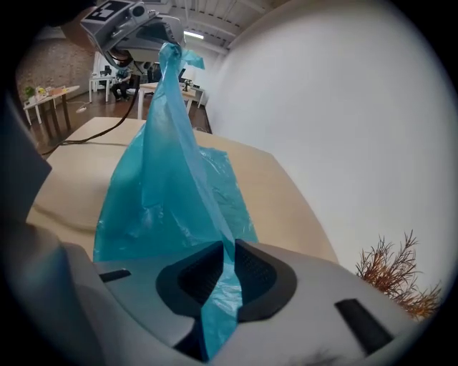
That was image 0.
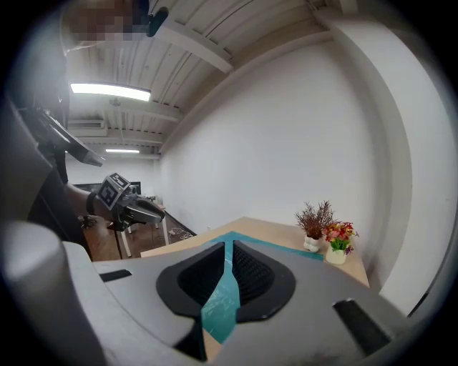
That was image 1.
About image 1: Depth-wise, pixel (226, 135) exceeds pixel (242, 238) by 27.5 inches.
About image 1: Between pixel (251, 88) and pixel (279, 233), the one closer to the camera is pixel (279, 233).
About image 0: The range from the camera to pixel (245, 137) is 43.6 inches.
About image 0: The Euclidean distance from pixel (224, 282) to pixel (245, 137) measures 46.7 inches.
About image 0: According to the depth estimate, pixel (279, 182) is 19.1 inches from the camera.
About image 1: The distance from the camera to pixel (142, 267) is 1.8 inches.
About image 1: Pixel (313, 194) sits 29.3 inches from the camera.
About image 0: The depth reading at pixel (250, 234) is 9.3 inches.
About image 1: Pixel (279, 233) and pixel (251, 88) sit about 63.2 inches from each other.
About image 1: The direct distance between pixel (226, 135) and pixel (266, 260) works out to 60.5 inches.
